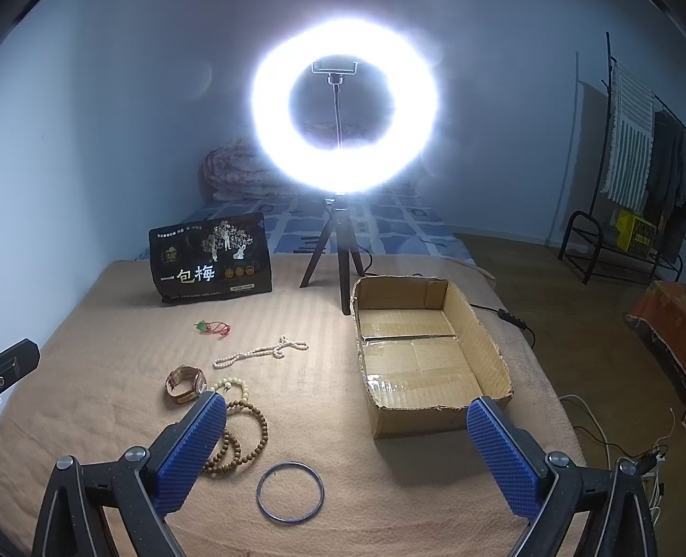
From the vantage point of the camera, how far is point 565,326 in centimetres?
98.4

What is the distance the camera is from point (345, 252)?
0.496 meters

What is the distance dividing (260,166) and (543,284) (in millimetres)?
1501

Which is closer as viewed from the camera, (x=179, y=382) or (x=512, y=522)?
(x=512, y=522)

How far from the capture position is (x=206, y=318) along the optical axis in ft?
1.559

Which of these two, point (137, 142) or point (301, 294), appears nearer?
point (301, 294)

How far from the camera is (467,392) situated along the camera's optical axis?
334mm

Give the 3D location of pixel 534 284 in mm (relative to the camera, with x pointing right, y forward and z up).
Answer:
(998, 1287, -6)

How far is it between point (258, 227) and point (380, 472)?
440 mm

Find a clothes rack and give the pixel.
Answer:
[640, 170]

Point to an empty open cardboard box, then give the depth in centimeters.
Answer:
(425, 347), 41.7 centimeters

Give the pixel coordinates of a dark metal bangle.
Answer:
[289, 494]

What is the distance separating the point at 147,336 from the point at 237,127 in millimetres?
1358

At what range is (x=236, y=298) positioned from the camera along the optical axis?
1.755 ft

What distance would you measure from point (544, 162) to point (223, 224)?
199.8 cm

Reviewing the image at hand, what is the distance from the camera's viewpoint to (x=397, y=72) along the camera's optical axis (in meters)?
0.334

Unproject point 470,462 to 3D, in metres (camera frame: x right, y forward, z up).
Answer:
(0.145, 0.257, -0.204)

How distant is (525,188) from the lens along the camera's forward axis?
162.6 centimetres

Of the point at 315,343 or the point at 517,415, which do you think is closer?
the point at 517,415

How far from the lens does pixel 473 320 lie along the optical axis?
39.5 centimetres
